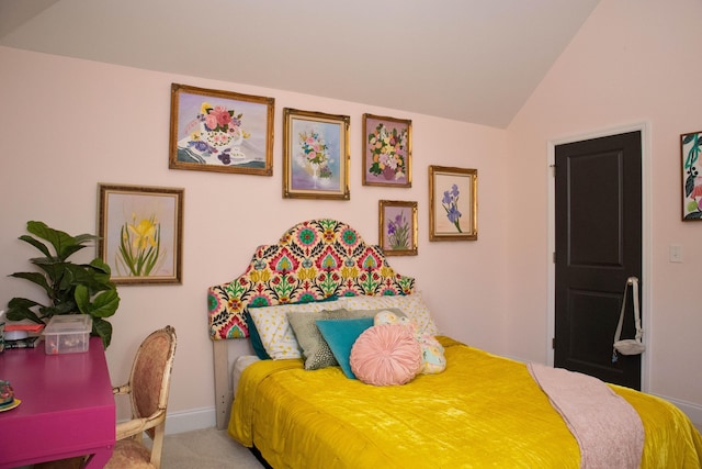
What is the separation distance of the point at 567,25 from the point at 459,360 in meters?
2.64

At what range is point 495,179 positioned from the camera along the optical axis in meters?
4.50

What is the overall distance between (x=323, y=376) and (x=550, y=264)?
2392mm

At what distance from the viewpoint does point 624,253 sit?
3.57m

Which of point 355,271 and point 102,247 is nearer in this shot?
point 102,247

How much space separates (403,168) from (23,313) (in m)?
2.67

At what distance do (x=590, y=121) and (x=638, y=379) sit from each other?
1912 millimetres

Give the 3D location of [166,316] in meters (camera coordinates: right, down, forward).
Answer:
(-1.12, 0.50, 3.00)

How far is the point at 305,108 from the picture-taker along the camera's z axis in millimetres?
3498

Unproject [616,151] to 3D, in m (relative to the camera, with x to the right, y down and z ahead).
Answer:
(1.94, -0.61, 3.63)

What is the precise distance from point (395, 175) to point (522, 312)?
1717mm

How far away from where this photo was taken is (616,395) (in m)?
2.18

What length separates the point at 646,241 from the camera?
135 inches

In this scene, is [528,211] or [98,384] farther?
[528,211]

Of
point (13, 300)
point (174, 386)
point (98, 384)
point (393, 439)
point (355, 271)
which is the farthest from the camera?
point (355, 271)

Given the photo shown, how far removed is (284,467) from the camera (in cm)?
220

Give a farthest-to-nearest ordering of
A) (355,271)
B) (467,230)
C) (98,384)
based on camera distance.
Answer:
(467,230) > (355,271) > (98,384)

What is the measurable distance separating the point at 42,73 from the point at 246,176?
124cm

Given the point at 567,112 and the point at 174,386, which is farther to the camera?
the point at 567,112

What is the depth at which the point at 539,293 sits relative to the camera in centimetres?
423

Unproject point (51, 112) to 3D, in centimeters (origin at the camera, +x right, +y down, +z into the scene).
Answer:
(-164, -67, 272)

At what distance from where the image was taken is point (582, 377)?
8.05 ft

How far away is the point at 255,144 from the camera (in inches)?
129
